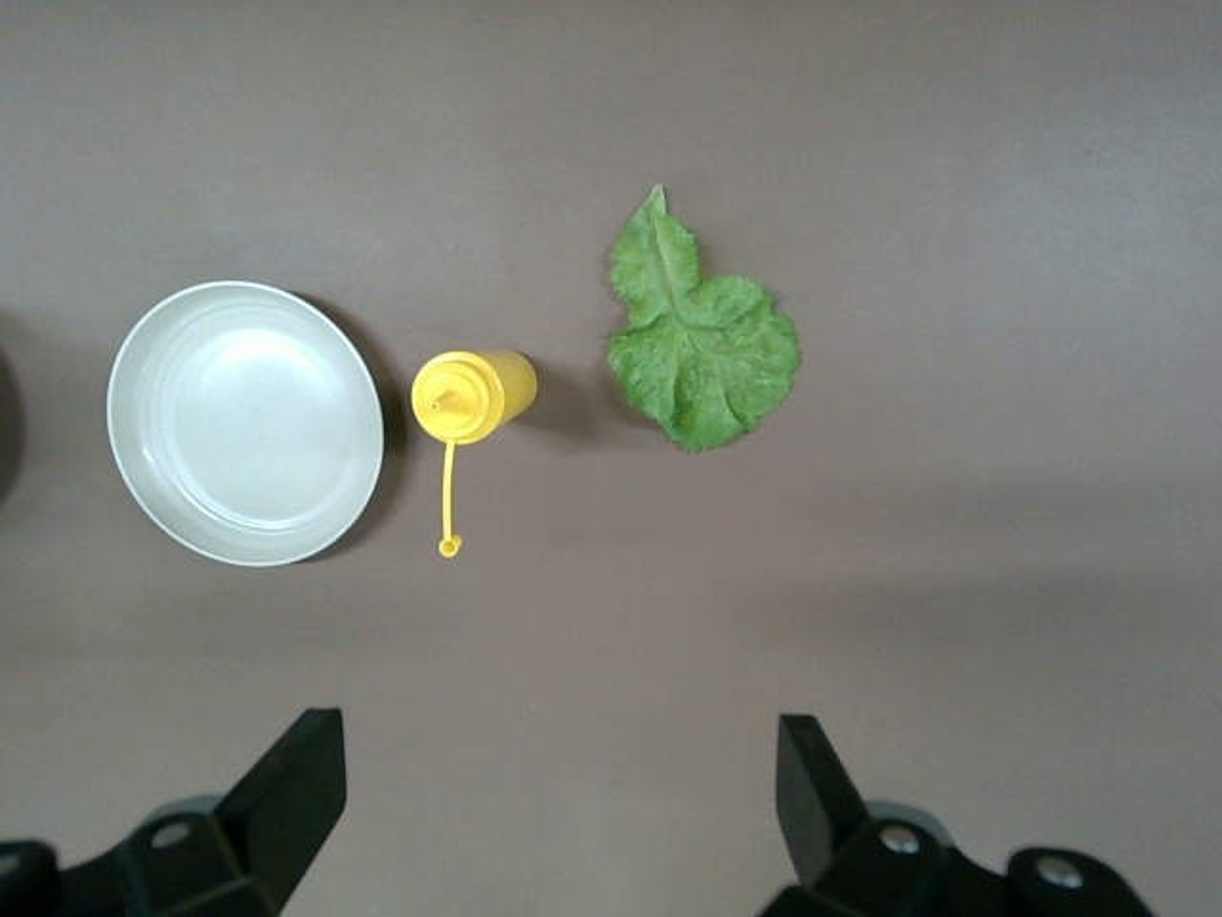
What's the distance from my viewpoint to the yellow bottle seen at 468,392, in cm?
36.3 cm
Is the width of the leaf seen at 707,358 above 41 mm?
Yes
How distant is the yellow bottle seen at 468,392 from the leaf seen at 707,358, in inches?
7.4 in
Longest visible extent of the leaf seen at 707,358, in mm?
144 mm
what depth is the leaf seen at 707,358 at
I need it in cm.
49.0 cm
